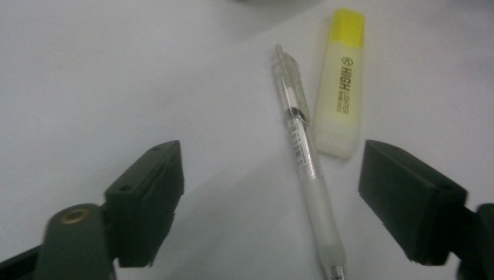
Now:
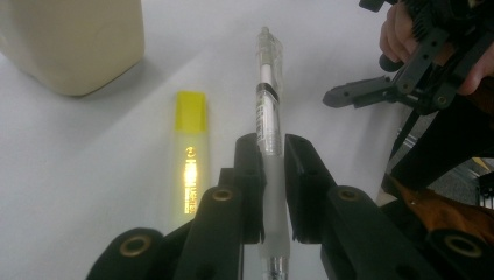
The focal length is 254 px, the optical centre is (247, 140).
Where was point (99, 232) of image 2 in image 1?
[250, 109]
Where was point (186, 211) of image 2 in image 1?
[339, 109]
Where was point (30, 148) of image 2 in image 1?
[203, 31]
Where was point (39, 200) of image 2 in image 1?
[205, 70]
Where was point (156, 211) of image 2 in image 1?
[302, 109]
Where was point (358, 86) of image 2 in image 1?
moved
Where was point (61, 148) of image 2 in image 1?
[226, 36]
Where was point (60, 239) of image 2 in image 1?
[218, 104]
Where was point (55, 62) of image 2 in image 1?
out of view
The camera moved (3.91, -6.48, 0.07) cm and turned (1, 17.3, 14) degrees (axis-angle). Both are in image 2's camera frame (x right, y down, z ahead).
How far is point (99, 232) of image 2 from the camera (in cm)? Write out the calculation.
In image 1: (250, 109)
Lens distortion: small
Corrected for the turn = (250, 109) rotated by (-1, -17.3, -14) degrees = (164, 122)
Shift in y = 122 - 232 = -110 px
Pixels from centre = 122 - 140 = -18 px
Depth = (focal length * move down - pixels from centre * move ahead) / shift = (254 * (-6.48) - (-18) * 0.07) / (-110) = (-1645.92 - (-1.26)) / (-110) = -1644.66 / (-110) = 15.0 cm
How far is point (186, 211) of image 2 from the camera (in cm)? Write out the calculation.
In image 1: (339, 109)
Lens distortion: small
Corrected for the turn = (339, 109) rotated by (-1, -17.3, -14) degrees = (250, 104)
Shift in y = 104 - 211 = -107 px
Pixels from centre = 104 - 140 = -36 px
Depth = (focal length * move down - pixels from centre * move ahead) / shift = (254 * (-6.48) - (-36) * 0.07) / (-107) = (-1645.92 - (-2.52)) / (-107) = -1643.4 / (-107) = 15.4 cm
